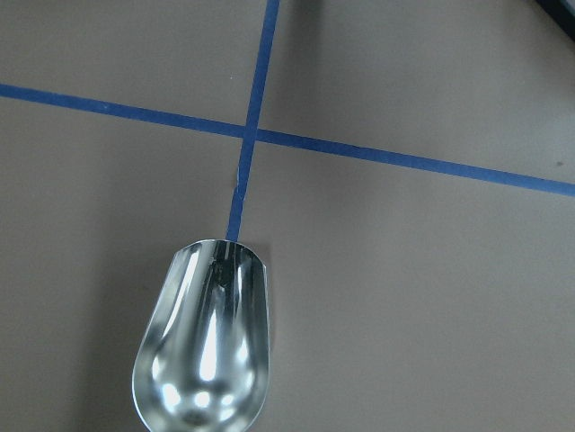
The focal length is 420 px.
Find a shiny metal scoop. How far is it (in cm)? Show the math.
Location: (200, 375)
Opposite edges: (144, 336), (268, 336)
Span in the image = 268 − 144 = 124 px
Physical span ≈ 9.2 cm
Depth = focal length × physical span ÷ span in the image = 420 × 9.2 ÷ 124 = 31.2 cm
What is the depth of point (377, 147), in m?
0.343
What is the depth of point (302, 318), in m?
0.342
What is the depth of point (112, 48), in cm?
33.6
